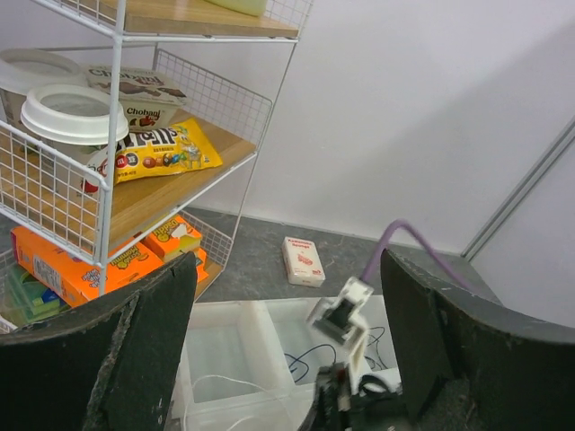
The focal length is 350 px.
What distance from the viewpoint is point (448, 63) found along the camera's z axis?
71.1 cm

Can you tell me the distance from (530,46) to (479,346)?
0.88 metres

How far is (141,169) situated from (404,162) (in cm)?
65.4

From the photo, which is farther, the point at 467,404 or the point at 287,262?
the point at 287,262

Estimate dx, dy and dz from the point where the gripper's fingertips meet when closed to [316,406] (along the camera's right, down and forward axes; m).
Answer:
(0.021, 0.127, 0.121)

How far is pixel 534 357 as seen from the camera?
0.06 m

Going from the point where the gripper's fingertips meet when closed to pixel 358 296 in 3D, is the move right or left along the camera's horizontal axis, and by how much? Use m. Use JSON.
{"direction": "right", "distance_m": 0.052}

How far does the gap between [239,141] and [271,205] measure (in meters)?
0.35

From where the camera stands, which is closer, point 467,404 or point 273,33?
point 467,404

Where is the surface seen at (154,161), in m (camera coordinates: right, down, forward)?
(-0.135, -0.054, 0.343)

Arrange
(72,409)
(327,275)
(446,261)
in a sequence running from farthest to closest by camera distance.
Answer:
(446,261) → (327,275) → (72,409)

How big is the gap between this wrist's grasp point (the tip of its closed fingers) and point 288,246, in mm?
575

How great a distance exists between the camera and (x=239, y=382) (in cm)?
47.7

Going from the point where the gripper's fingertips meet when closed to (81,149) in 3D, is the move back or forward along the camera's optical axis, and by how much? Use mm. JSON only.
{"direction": "forward", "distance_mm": 112}

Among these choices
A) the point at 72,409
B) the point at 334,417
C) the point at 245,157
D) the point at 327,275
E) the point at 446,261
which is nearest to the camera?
the point at 72,409

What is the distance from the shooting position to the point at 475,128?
81.7 cm

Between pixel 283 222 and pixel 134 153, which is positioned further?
pixel 283 222

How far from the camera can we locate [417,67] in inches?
27.74

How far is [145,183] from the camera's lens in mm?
341

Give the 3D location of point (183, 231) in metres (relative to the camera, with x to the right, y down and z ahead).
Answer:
(-0.163, 0.022, 0.526)

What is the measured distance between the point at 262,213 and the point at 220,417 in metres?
0.52

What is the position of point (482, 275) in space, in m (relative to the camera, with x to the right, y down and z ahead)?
(0.552, 0.172, 1.023)

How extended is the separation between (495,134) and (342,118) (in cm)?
39.4

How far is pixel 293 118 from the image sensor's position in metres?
0.72

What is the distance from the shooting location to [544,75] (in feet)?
2.52

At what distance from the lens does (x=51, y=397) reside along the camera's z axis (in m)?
0.06

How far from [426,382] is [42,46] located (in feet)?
2.38
